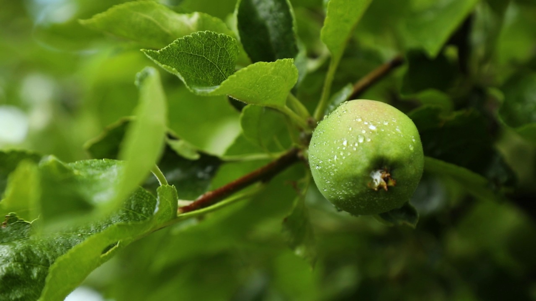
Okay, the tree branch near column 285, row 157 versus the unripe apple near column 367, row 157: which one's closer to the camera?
unripe apple

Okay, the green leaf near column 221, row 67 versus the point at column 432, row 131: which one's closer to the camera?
green leaf near column 221, row 67

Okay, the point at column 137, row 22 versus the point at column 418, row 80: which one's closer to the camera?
point at column 137, row 22

